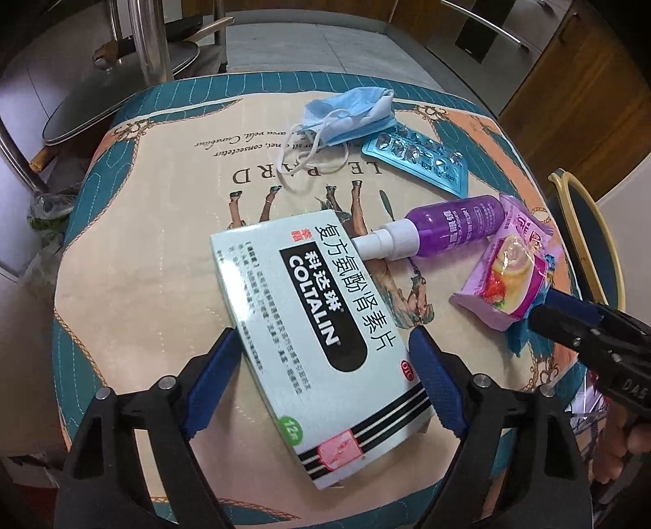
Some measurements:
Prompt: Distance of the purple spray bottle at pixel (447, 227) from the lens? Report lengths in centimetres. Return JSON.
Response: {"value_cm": 13.5}

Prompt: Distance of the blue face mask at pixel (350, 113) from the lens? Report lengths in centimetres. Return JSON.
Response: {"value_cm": 16.3}

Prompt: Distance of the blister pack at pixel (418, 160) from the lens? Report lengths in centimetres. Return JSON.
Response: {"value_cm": 18.1}

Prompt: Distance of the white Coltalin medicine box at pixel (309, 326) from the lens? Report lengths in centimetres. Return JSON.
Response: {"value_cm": 10.6}

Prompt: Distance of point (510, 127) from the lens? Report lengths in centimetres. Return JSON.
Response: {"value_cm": 51.1}

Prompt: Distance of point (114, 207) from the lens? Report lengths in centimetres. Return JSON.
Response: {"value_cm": 13.3}

